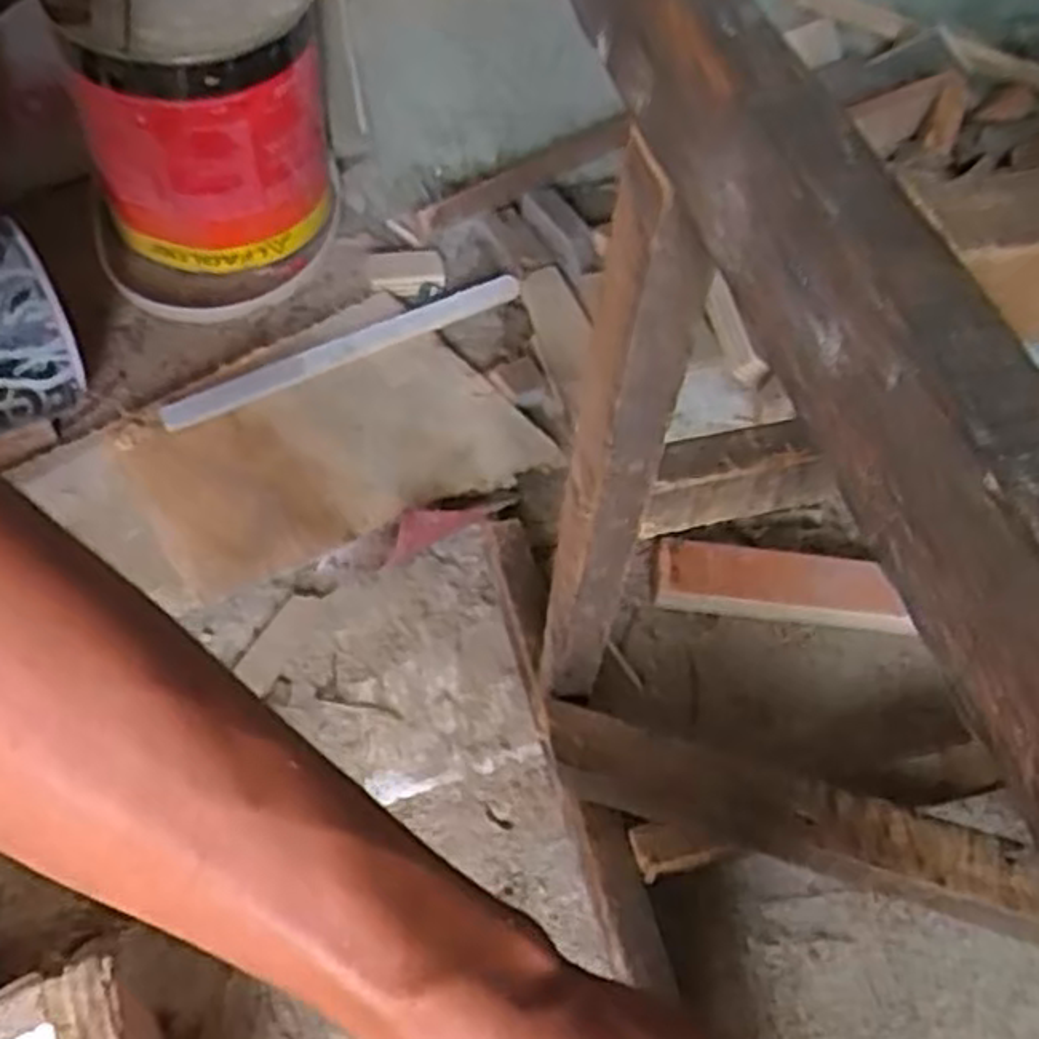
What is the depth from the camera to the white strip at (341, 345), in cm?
63.7
